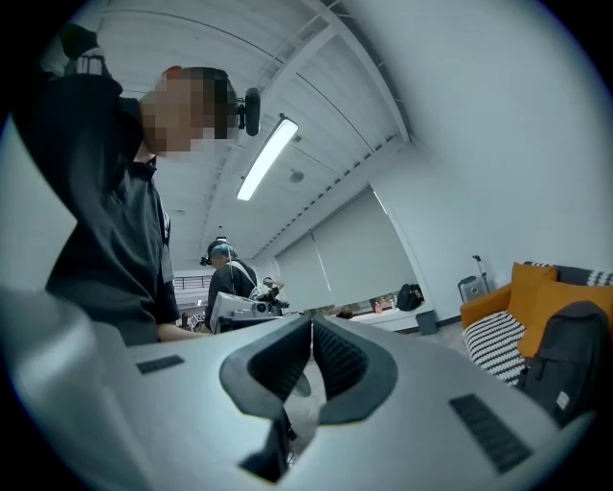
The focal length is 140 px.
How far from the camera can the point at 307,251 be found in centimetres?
336.6

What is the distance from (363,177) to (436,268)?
1.742 meters

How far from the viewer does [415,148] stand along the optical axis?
1.659 metres

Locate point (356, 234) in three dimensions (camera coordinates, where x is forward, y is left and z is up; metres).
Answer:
(2.522, -0.815, 0.150)

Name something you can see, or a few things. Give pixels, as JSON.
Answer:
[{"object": "backpack", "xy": [571, 360]}]

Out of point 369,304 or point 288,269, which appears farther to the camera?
point 288,269

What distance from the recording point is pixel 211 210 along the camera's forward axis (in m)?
1.944

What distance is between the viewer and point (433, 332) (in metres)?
1.336

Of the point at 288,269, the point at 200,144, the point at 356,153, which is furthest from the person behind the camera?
the point at 288,269

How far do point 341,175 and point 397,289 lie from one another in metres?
2.108

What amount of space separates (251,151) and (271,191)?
0.791m

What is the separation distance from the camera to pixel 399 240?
78.35 inches

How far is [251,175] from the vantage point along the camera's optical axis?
4.715 feet

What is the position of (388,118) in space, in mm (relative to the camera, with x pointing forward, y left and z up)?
(1466, -1050, 1697)

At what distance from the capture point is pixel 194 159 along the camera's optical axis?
4.093ft

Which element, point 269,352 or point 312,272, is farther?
point 312,272

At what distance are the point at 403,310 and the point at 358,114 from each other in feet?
8.783

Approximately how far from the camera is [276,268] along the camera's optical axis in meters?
4.142
